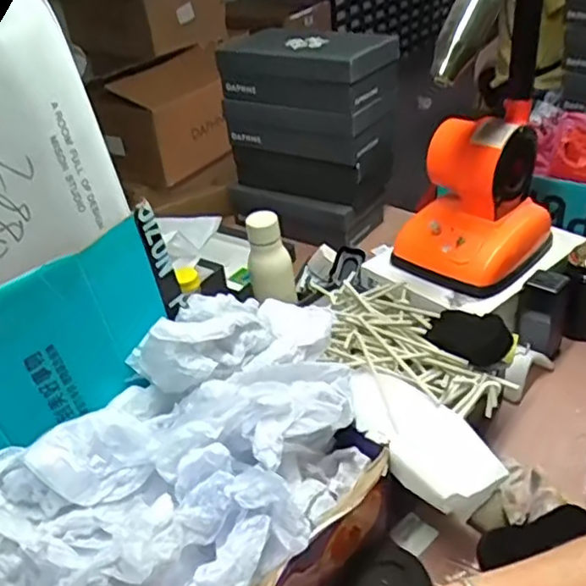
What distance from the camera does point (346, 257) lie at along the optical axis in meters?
1.08

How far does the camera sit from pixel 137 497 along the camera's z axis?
64.6 centimetres

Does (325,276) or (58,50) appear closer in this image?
(58,50)

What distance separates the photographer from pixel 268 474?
584mm

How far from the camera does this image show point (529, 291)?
91.0 centimetres

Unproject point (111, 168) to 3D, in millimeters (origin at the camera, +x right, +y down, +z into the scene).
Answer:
(-183, -125, 630)

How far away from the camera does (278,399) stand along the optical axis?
0.66 m

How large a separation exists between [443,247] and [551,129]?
0.43 metres

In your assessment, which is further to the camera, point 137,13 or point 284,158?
point 137,13

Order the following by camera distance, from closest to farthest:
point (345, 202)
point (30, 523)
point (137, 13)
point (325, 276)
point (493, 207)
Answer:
point (30, 523)
point (493, 207)
point (325, 276)
point (345, 202)
point (137, 13)

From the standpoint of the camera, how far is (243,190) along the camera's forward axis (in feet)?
4.27

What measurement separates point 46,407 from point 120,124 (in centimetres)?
173.6

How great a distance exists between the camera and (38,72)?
544 mm

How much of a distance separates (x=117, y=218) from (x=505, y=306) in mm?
587

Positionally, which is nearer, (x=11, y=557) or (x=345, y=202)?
(x=11, y=557)

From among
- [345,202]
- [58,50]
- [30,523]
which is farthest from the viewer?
[345,202]

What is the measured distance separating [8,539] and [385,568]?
1.254 ft

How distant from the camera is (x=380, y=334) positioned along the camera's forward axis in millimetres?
841

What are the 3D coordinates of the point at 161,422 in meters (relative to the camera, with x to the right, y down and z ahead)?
(-0.141, 0.139, 0.669)

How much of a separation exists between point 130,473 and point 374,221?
0.81m

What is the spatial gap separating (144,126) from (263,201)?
3.551 ft

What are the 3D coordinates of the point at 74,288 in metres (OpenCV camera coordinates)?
(-0.222, -0.005, 0.637)

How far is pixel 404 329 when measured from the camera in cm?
84.7
